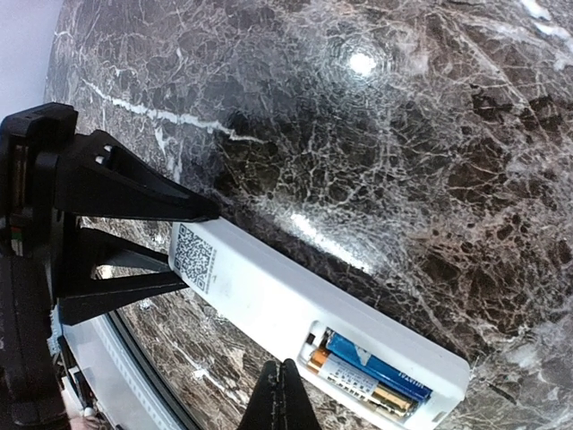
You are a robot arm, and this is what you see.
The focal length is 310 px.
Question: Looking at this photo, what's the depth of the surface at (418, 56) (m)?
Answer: 0.087m.

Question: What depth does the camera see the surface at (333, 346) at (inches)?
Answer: 4.1in.

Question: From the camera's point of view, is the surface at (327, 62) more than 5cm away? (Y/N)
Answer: Y.

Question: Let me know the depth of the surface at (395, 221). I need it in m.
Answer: 0.103m.

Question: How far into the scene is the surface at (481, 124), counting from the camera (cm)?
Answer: 7.9cm.

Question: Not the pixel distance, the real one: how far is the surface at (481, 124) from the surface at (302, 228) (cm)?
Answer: 8.0cm.

